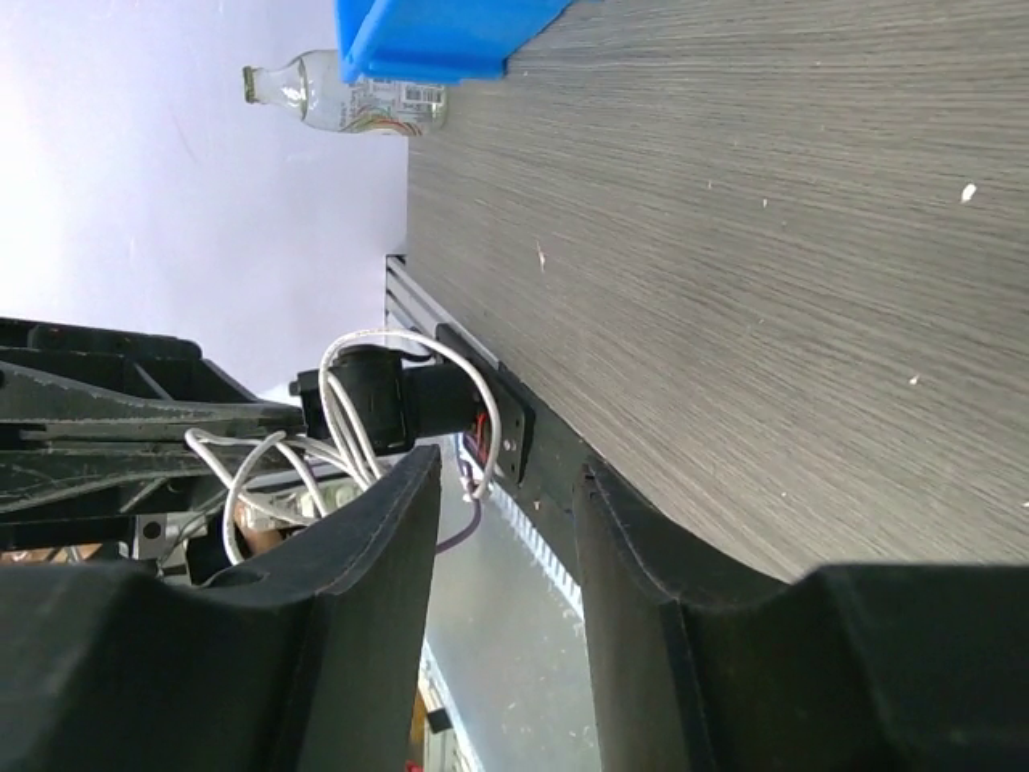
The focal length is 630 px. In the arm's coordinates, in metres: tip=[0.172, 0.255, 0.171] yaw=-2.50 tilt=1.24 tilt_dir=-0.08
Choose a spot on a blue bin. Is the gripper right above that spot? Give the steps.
Blue bin: at (426, 41)
Going straight down, the gripper lands at: (919, 404)
Offset right in the picture ≈ -0.283 m
Offset up in the picture ≈ 0.181 m
Picture right, in the arm's axes = (cos(yaw), sin(yaw)) = (cos(-2.50), sin(-2.50)) = (-0.801, -0.598)
Picture up, in the arm's axes = (-sin(yaw), cos(yaw)) = (0.598, -0.801)
Move = offset right · picture right + offset up · picture up = -0.283 · (-0.801, -0.598) + 0.181 · (0.598, -0.801) = (0.335, 0.024) m
New position = tip + move = (0.172, 0.255) + (0.335, 0.024) = (0.507, 0.279) m
Length of the move = √(0.335² + 0.024²) = 0.336 m
Lined up (within 0.02 m)? 0.336 ≥ 0.02, so no
